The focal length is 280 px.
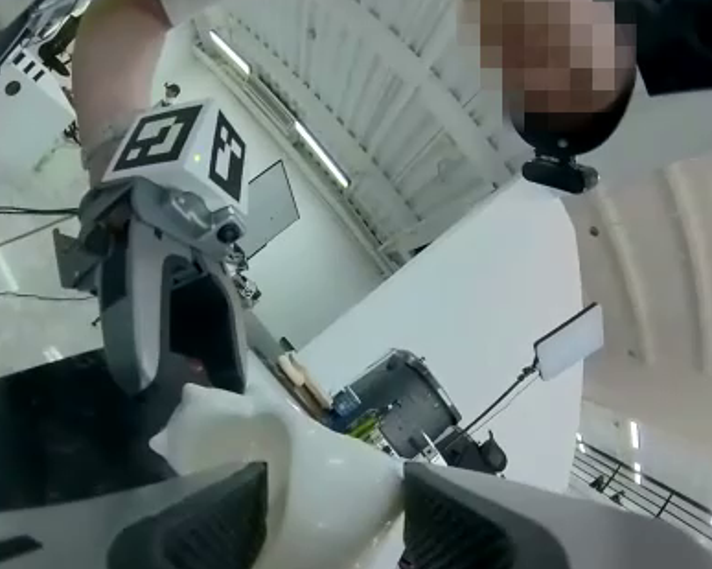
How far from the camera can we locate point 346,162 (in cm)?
420.6

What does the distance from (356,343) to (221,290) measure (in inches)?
46.32

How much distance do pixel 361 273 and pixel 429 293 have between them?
12.478 ft

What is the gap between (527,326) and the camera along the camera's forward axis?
196.4cm

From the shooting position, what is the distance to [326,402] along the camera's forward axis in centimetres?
76.5

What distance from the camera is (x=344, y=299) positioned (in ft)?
17.013

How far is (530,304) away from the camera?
6.314ft

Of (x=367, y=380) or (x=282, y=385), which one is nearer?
(x=282, y=385)

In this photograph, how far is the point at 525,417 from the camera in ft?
7.303

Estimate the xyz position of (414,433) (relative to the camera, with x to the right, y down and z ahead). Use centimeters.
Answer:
(35.7, 85.0, 145.2)

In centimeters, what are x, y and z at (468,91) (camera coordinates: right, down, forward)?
(85.0, -147.2, 189.8)

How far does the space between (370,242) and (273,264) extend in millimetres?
1796

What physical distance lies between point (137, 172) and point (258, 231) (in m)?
3.355

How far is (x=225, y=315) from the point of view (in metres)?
0.221

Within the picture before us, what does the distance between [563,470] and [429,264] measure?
11.930ft

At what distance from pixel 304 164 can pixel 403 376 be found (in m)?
4.404

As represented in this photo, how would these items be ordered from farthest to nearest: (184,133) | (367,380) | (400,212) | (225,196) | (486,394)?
(400,212), (486,394), (367,380), (225,196), (184,133)

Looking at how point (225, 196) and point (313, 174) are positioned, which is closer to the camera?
point (225, 196)

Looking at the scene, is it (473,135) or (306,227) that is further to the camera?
(306,227)

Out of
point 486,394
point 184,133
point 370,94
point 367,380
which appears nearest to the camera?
point 184,133

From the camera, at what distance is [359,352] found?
1.361 metres

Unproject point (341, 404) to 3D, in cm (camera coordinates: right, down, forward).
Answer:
(-4.4, 37.9, 82.9)

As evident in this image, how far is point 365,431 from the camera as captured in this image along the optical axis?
2.191ft
